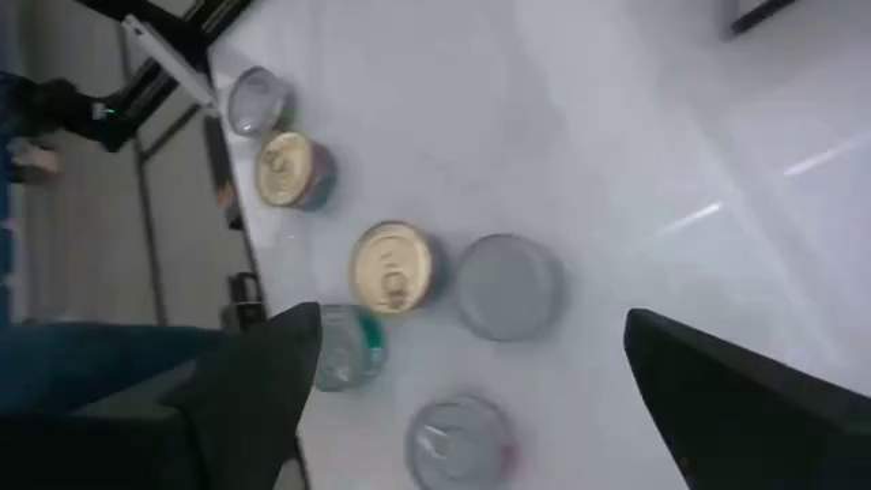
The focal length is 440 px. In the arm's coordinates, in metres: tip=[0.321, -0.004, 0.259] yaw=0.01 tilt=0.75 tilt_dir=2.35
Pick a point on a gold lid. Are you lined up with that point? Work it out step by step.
Gold lid: at (391, 260)
Going straight down, the gripper lands at: (640, 317)
Offset right in the image ≈ -0.198 m
Offset up in the image ≈ 0.050 m
Image right, in the arm's axes = (cos(yaw), sin(yaw)) = (cos(0.01), sin(0.01)) = (1.000, 0.010)
Image up, in the arm's axes = (-sin(yaw), cos(yaw)) = (-0.010, 1.000)
Move = offset right × image right + offset up × image up = -0.198 × (1.000, 0.010) + 0.050 × (-0.010, 1.000) = (-0.199, 0.048) m
Target = tip + move = (0.321, -0.004) + (-0.199, 0.048) = (0.122, 0.044) m
Distance to move = √((-0.199)² + 0.048²) = 0.205 m
Lined up (within 0.02 m)? 0.205 ≥ 0.02, so no
